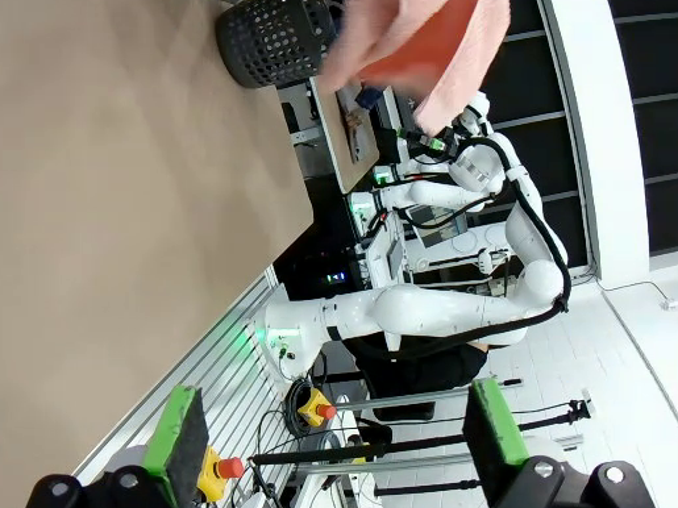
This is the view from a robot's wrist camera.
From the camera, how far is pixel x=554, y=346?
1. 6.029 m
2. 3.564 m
2
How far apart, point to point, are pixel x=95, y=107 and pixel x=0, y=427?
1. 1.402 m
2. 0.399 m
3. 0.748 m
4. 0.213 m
2
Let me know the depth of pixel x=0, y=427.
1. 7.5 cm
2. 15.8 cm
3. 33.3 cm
3
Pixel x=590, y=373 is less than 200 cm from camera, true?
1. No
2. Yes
1
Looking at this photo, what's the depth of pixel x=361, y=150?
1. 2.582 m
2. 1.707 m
1
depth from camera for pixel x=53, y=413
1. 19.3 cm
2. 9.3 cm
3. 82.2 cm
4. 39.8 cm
4
